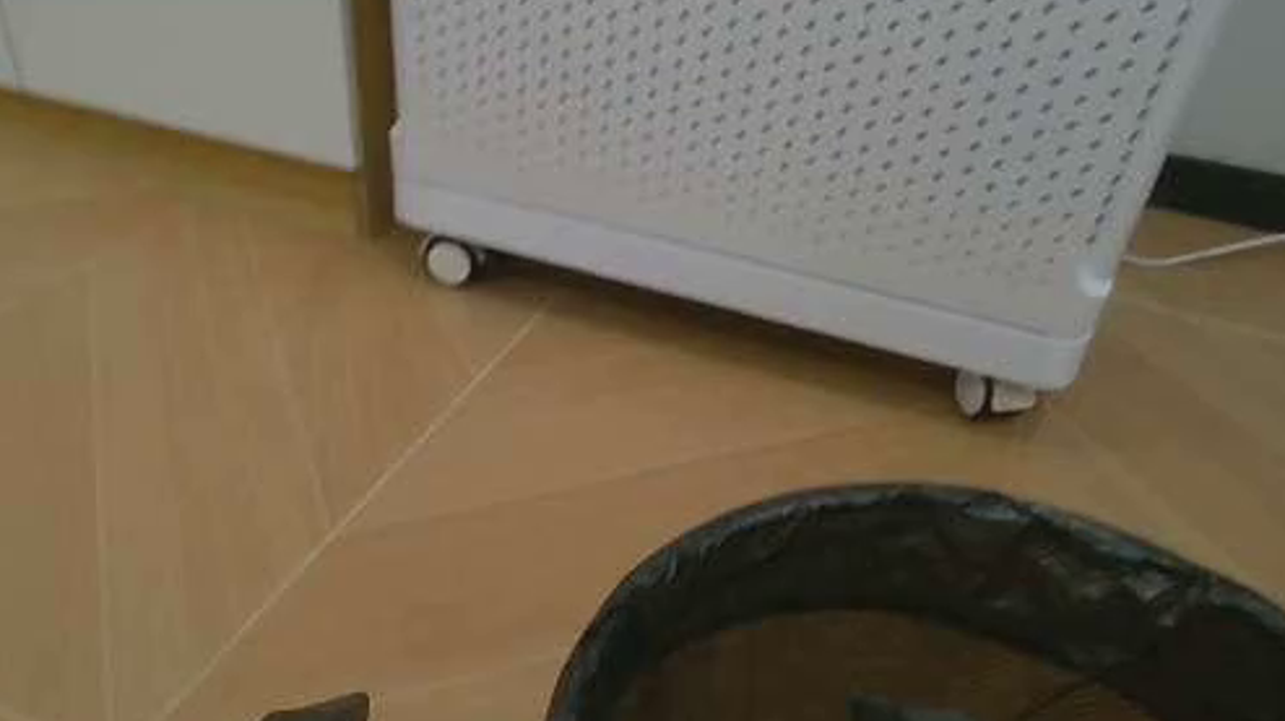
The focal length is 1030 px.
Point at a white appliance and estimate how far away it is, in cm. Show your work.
Pixel: (851, 87)
Opposite edges: (399, 123), (1171, 123)
Size in the image = 1171 - 399 = 772 px
Physical size ≈ 54.9 cm
Depth = focal length × physical size / size in the image = 1030 × 54.9 / 772 = 73.2 cm
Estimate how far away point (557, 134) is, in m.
0.78
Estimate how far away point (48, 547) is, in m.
0.65
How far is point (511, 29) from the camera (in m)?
0.75
